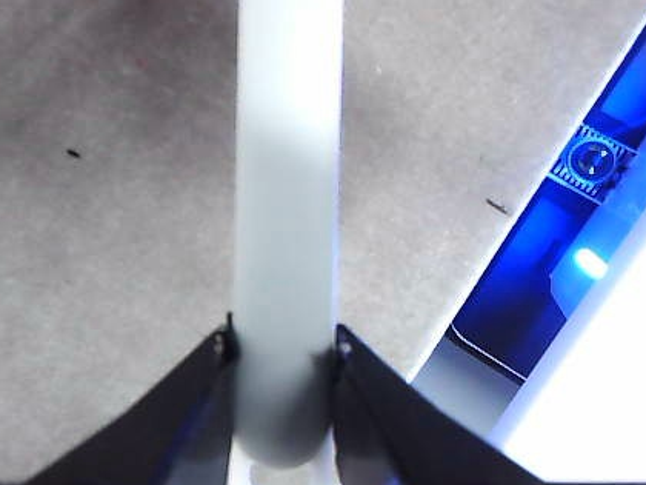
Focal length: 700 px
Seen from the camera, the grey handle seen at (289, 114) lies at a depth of 11.3 cm.
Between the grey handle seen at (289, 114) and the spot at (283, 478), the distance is 6.8 cm.
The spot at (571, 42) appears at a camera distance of 23.9 cm.
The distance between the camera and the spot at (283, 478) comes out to 13.3 cm.
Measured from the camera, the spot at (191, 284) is 26.3 cm away.
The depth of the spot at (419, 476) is 8.3 cm.
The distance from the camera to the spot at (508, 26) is 24.0 cm.
